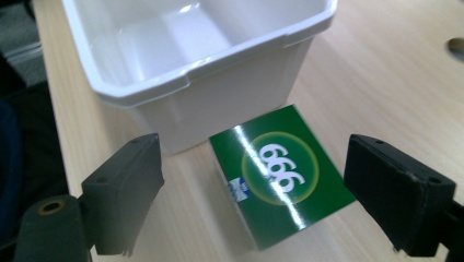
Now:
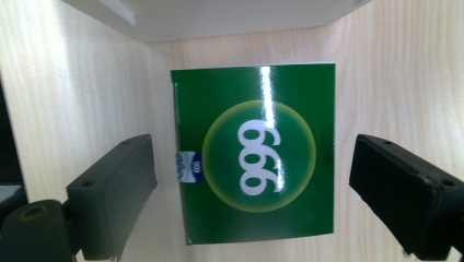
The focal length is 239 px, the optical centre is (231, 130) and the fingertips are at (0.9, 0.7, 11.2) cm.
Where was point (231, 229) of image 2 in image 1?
[278, 222]
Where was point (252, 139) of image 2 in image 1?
[270, 156]
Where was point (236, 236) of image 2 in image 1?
[284, 226]
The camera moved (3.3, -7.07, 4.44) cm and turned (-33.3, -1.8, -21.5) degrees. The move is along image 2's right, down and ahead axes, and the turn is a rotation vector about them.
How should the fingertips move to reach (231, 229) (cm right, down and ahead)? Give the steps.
In image 1: (278, 222)
Lens distortion: small
Without the rotation = (278, 222) rotated by (33.3, 1.8, 21.5) degrees = (273, 93)
Parallax in y = 93 − 229 = -136 px
Pixels from centre = 93 − 130 = -37 px
Depth = (focal length × move down − pixels from centre × move ahead) ÷ parallax = (239 × (-7.07) − (-37) × 4.44) ÷ (-136) = (-1689.73 − (-164.28)) ÷ (-136) = -1525.45 ÷ (-136) = 11.2 cm
Right of the camera = (x − centre x) × depth ÷ focal length = (231 − 231) × 11.2 ÷ 239 = 0.0 cm
Down from the camera = (y − centre y) × depth ÷ focal length = (229 − 130) × 11.2 ÷ 239 = 4.6 cm
Offset = (right, down, depth) − fingertips = (0.0, 4.6, 11.2) − (0.9, 0.7, 11.2) = (-0.9, 3.9, 0.0) cm
If I closed now, would that point be between the fingertips? no
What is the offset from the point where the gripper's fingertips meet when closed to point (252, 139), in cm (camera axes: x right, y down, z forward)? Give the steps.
In image 1: (270, 156)
Lens distortion: small
Without the rotation = (270, 156) rotated by (33.3, 1.8, 21.5) degrees = (297, 28)
Parallax in y = 28 − 139 = -111 px
Pixels from centre = 28 − 130 = -102 px
Depth = (focal length × move down − pixels from centre × move ahead) ÷ parallax = (239 × (-7.07) − (-102) × 4.44) ÷ (-111) = (-1689.73 − (-452.88)) ÷ (-111) = -1236.85 ÷ (-111) = 11.1 cm
Right of the camera = (x − centre x) × depth ÷ focal length = (252 − 231) × 11.1 ÷ 239 = 1.0 cm
Down from the camera = (y − centre y) × depth ÷ focal length = (139 − 130) × 11.1 ÷ 239 = 0.4 cm
Offset = (right, down, depth) − fingertips = (1.0, 0.4, 11.1) − (0.9, 0.7, 11.2) = (0.1, -0.3, -0.1) cm
If I closed now, would that point be between the fingertips? yes
